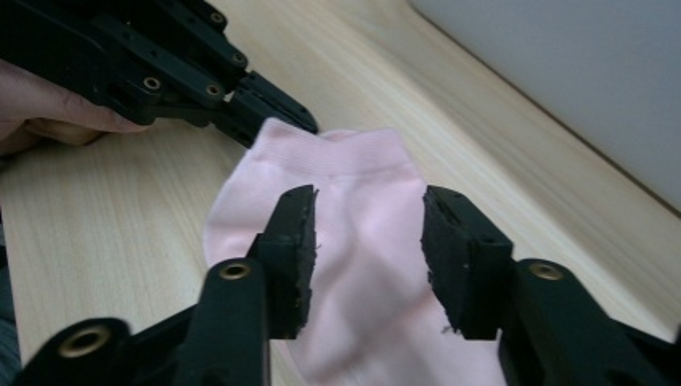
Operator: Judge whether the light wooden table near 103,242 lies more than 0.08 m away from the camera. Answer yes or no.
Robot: Yes.
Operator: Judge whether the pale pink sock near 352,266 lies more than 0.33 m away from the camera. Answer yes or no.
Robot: No.
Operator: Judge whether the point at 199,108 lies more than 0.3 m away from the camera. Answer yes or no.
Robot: No.
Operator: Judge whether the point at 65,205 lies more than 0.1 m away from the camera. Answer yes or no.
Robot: Yes.
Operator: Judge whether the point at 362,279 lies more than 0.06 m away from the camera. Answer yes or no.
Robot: Yes.
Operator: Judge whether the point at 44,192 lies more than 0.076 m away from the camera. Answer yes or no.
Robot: Yes.
